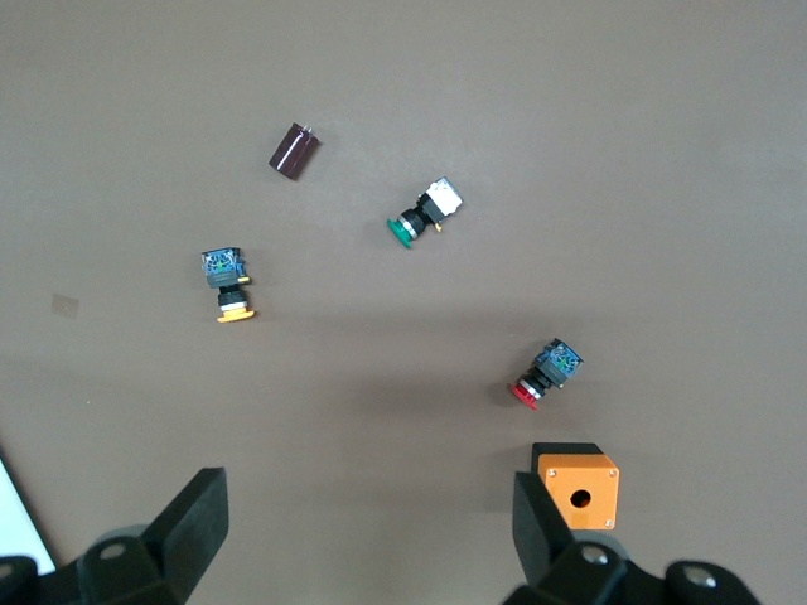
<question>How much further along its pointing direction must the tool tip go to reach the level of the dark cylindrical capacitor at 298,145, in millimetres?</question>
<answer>362 millimetres</answer>
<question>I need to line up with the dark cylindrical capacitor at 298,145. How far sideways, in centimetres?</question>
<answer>left by 9.7 centimetres</answer>
